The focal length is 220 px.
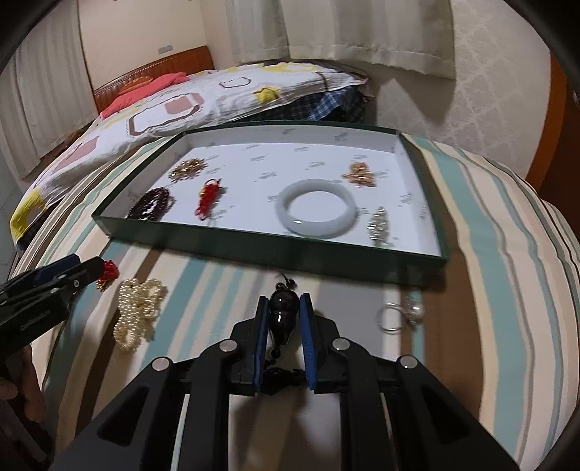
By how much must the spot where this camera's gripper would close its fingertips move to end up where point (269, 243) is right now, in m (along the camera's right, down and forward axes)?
(-0.009, -0.040, 0.005)

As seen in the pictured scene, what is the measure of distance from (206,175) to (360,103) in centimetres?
86.0

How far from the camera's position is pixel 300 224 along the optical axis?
0.17 metres

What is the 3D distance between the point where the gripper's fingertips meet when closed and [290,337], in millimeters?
17

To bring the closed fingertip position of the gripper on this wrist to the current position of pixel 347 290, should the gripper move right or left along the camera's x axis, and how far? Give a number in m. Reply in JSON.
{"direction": "right", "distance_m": 0.042}

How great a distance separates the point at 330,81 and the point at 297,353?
2.900 feet

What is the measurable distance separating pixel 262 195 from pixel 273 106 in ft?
1.91

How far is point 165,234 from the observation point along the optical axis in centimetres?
16.1

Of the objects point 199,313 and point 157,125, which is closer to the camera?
point 199,313

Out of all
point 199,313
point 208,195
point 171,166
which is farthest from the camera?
point 171,166

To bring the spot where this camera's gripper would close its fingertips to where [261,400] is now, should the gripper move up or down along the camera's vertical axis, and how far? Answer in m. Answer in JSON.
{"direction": "down", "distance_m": 0.048}

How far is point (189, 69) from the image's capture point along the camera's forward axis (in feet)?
5.62

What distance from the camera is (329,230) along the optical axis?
0.17 metres

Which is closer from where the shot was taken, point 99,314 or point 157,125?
point 99,314

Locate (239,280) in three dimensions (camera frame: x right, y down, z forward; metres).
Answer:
(-0.031, 0.023, 0.155)

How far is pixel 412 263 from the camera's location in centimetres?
11.6

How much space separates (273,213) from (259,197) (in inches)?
1.16

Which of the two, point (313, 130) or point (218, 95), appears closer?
point (313, 130)

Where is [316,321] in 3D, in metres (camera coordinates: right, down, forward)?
(0.015, 0.032, 0.093)

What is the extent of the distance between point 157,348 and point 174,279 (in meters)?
0.06

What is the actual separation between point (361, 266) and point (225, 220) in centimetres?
12.6

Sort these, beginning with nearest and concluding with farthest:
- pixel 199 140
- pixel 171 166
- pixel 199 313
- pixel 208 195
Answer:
pixel 199 313 < pixel 208 195 < pixel 171 166 < pixel 199 140

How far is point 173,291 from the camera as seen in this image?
0.502 ft

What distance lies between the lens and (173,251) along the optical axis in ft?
0.59

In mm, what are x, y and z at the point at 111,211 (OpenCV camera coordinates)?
(-208, -46, 207)

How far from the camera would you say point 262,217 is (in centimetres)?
19.3

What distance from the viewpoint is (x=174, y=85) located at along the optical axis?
4.395 ft
